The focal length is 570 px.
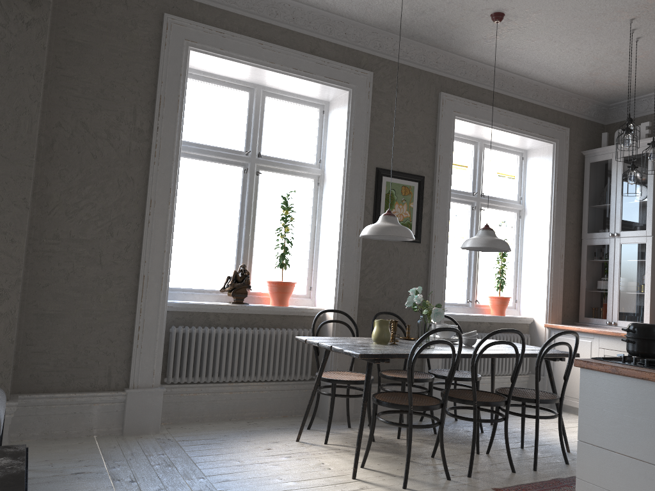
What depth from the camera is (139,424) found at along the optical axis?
388 centimetres

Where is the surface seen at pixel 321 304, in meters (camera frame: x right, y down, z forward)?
(-0.26, 0.51, 4.91)

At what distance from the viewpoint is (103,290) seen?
385cm

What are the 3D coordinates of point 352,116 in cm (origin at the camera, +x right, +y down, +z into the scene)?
(0, -110, 482)

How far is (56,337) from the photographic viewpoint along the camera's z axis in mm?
3700

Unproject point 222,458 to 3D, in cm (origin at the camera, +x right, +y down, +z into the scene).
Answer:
(-80, 131, 349)

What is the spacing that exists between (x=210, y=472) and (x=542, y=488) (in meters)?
1.93

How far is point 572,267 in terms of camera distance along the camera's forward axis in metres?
6.16

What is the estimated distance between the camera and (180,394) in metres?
4.26

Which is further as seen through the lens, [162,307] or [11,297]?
[162,307]

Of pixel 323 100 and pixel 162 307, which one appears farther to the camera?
pixel 323 100

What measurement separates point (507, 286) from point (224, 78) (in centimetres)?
788

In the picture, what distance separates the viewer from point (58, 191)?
12.2ft

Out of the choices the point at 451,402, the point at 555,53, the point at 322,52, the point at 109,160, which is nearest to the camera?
the point at 109,160

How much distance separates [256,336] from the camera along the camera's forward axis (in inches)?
176

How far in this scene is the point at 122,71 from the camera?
3.94 m

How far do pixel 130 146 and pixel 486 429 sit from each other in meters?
3.54

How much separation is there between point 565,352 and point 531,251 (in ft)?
7.05

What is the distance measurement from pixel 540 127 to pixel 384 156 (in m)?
1.99

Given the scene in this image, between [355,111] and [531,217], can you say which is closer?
[355,111]

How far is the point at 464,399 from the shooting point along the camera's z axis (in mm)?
3615

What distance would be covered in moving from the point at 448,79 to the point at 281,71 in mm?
1722

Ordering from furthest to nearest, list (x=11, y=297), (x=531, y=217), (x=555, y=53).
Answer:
(x=531, y=217) > (x=555, y=53) > (x=11, y=297)
